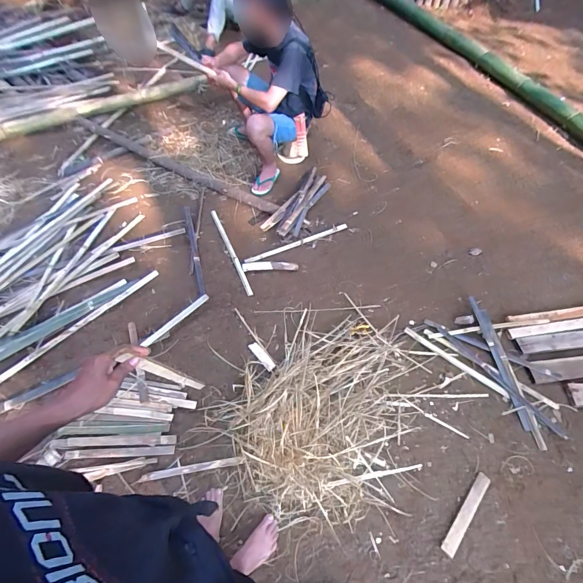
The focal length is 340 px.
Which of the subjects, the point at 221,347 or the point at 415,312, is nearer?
the point at 221,347

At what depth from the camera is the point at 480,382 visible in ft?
5.112

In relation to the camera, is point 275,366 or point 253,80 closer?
point 275,366

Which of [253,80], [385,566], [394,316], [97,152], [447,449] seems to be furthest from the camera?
[97,152]

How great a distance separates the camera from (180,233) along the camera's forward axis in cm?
189.8

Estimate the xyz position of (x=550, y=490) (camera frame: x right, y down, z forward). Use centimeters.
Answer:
(101.3, 77.7, 134.1)

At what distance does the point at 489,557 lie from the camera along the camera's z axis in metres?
1.211

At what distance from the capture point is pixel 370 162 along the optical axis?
7.785ft

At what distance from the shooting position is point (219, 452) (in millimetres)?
1306

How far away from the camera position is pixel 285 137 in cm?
210.2

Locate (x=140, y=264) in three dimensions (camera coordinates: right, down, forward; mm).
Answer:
(-776, -136, 1760)

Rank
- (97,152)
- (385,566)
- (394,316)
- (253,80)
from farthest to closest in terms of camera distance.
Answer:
1. (97,152)
2. (253,80)
3. (394,316)
4. (385,566)

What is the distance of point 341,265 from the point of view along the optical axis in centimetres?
189.2

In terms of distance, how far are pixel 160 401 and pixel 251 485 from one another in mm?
487

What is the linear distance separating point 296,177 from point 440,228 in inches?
37.93

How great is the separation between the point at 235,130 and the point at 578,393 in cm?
256.8

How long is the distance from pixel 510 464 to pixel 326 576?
839 millimetres

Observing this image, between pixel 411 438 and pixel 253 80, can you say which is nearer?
pixel 411 438

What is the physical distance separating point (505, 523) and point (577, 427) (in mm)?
549

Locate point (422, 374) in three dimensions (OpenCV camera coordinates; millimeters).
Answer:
(597, 375, 1558)

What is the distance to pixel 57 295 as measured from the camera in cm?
159.6

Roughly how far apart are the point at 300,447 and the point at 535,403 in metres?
1.074

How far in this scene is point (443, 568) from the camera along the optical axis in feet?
3.839
